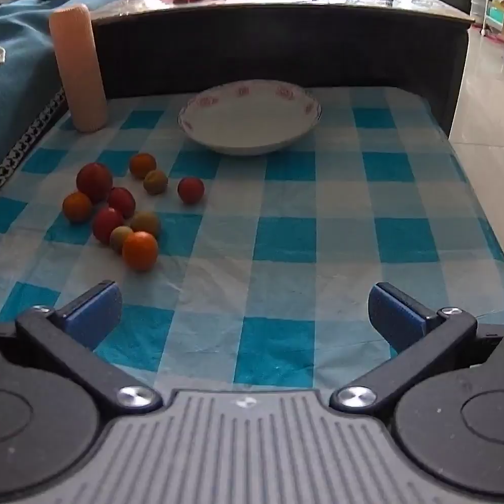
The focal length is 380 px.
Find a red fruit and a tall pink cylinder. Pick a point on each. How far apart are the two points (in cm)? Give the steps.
Red fruit: at (95, 181), depth ≈ 40.1 cm
Tall pink cylinder: at (70, 26), depth ≈ 44.1 cm
Difference across the image ≈ 23.0 cm
Depth difference = 44.1 − 40.1 = 4.0 cm
Distance = √(difference across the image² + depth difference²) = √(23.0² + 4.0²) = 23.3 cm
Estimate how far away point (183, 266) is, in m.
0.342
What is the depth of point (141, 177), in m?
0.445
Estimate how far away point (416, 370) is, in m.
0.062
